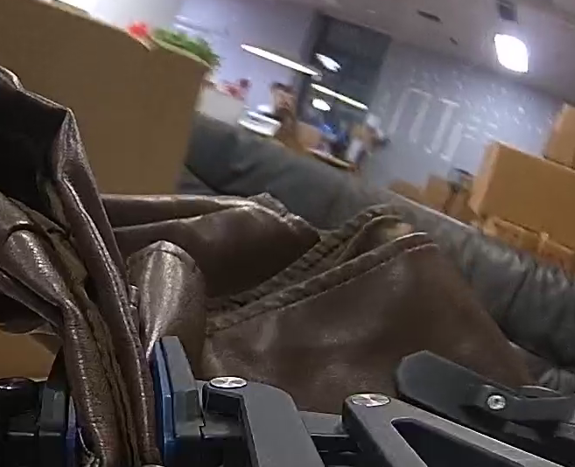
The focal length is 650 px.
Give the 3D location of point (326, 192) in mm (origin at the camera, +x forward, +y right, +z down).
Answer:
(1791, 107, -110)

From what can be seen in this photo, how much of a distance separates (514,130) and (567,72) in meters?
0.769

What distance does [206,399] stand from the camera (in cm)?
10.4

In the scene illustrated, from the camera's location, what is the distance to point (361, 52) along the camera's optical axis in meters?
6.063

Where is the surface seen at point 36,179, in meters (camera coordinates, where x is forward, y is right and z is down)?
(0.109, -0.044, -0.009)

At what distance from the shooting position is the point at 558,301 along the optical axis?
4.856 feet

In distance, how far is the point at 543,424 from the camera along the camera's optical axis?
6.89 inches

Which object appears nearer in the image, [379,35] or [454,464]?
[454,464]

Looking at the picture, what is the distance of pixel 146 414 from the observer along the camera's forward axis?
10.3 centimetres

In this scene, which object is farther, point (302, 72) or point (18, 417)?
point (302, 72)

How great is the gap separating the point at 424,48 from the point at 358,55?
0.662m

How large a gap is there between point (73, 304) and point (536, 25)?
5833 millimetres

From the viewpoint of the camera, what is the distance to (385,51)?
6.088 meters

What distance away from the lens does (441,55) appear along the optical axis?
19.865 ft

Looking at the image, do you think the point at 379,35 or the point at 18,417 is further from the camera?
the point at 379,35

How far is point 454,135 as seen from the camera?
19.563ft

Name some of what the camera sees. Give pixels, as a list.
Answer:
- brown leather garment (301, 294)

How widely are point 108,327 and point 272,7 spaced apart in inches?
241.01
